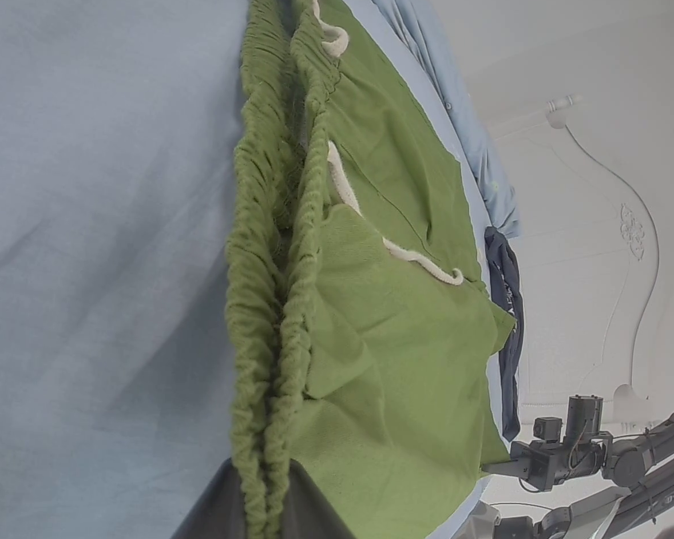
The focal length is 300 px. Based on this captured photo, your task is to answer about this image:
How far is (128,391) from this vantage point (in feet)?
0.211

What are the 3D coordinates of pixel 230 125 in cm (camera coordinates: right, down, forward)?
(-4.2, -6.3, 11.6)

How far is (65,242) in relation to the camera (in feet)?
0.189

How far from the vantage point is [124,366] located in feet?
0.213

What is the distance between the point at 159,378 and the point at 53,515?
52 mm

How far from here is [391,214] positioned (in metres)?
0.202

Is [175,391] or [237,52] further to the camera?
[237,52]

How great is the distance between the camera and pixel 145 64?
0.287 feet

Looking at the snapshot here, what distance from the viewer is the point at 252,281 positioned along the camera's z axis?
0.285 feet

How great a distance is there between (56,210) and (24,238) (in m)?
0.012

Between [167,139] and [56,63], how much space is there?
50 mm

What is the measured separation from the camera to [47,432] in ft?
0.143

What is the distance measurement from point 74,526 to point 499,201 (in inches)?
40.14

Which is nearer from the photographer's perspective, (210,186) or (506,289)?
(210,186)

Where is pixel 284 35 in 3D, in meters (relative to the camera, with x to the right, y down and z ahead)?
(-0.022, -0.137, 0.149)

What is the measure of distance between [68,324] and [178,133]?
0.078m

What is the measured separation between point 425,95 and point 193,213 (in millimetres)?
631

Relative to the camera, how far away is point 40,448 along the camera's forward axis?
4.1 cm

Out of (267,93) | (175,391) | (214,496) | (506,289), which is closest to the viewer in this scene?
(214,496)

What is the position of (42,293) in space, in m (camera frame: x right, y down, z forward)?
(-0.073, 0.004, 0.050)

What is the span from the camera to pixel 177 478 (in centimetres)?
7.0

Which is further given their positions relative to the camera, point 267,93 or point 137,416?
point 267,93

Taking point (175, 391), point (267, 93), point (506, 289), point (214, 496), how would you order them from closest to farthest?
point (214, 496) → point (175, 391) → point (267, 93) → point (506, 289)
